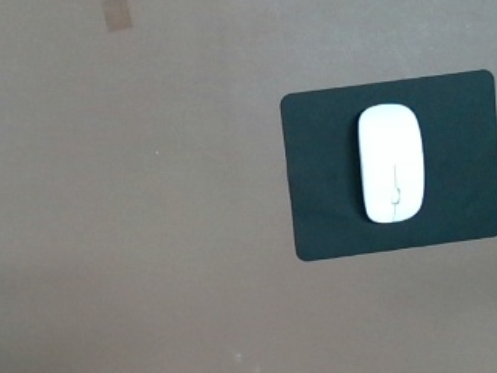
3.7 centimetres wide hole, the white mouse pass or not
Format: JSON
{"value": false}

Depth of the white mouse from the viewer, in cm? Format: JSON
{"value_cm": 56.3}

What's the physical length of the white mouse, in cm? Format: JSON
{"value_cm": 11.2}

